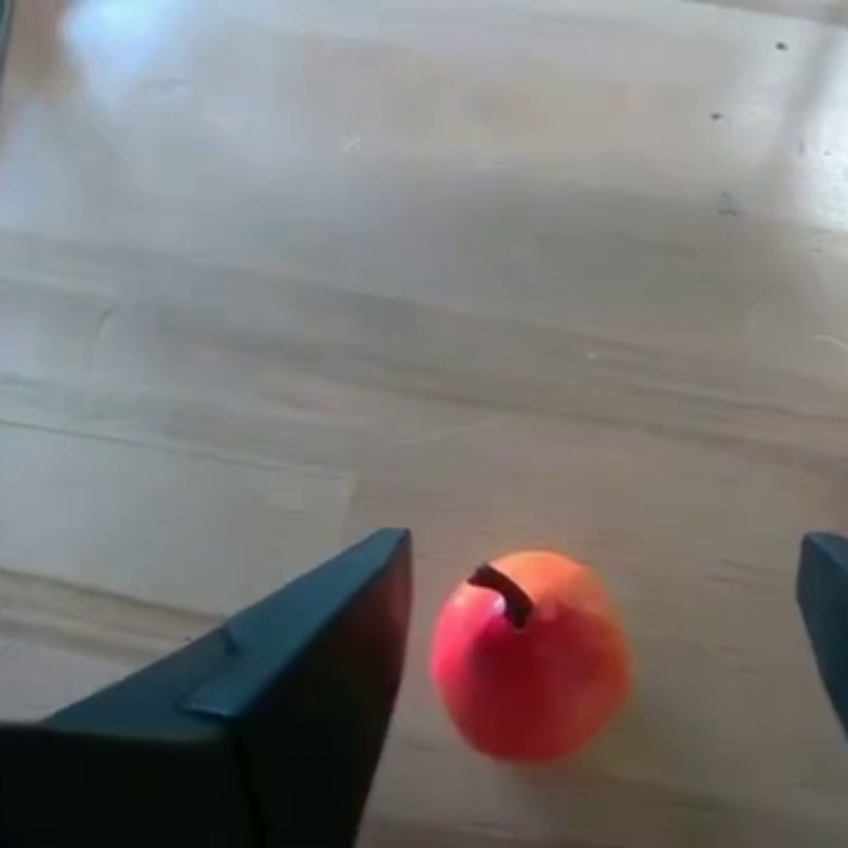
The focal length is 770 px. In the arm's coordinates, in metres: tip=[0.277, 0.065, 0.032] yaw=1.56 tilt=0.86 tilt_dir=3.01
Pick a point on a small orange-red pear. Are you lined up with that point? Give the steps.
Small orange-red pear: pixel (526, 656)
Going straight down, the gripper lands at: (586, 589)
Gap right in the image ~ -0.010 m
Gap up in the image ~ -0.012 m
Image right, in the arm's axes = (cos(yaw), sin(yaw)) = (cos(1.56), sin(1.56)) = (0.011, 1.000)
Image up, in the arm's axes = (-sin(yaw), cos(yaw)) = (-1.000, 0.011)
Move = gap right * image right + gap up * image up = -0.010 * (0.011, 1.000) + (-0.012) * (-1.000, 0.011) = (0.012, -0.010) m
Target = tip + move = (0.277, 0.065) + (0.012, -0.010) = (0.289, 0.055) m
Length of the move = sqrt(0.012**2 + (-0.010)**2) = 0.016 m
Lined up (within 0.02 m)? 0.016 < 0.02, so yes
